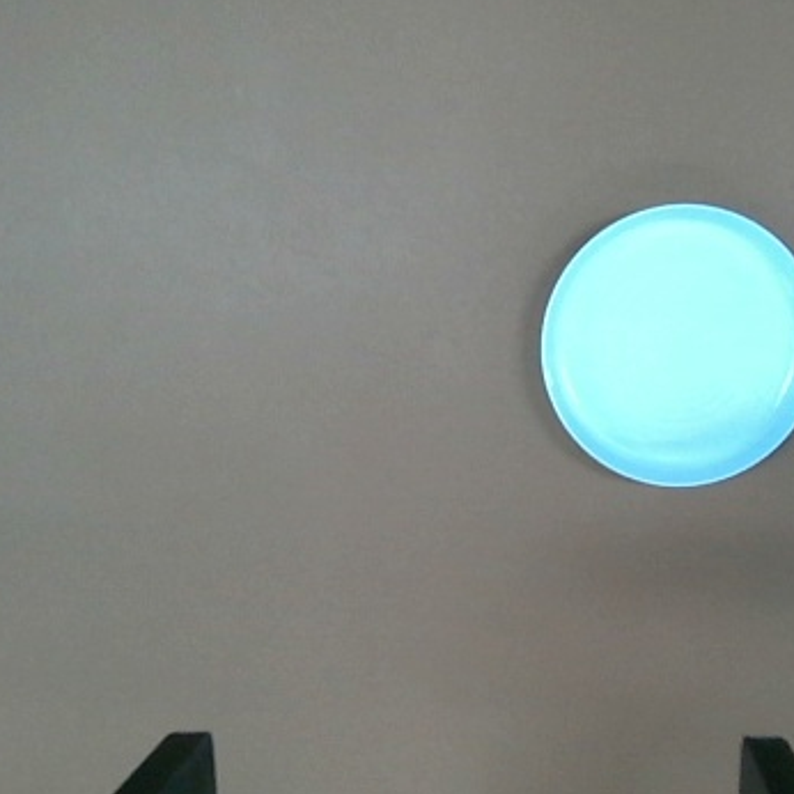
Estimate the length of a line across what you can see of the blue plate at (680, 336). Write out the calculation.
Real size ≈ 18.5 cm
Edge pixels: (682, 205), (682, 485)
Apparent size = 485 - 205 = 280 px
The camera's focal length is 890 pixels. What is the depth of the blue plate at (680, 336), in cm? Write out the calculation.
Depth = focal length × real size / apparent size = 890 × 18.5 / 280 = 58.8 cm
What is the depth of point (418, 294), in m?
0.60
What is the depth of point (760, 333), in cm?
59.9
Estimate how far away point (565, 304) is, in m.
0.59
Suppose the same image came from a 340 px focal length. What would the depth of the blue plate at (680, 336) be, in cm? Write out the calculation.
Depth = focal length × real size / apparent size = 340 × 18.5 / 280 = 22.5 cm
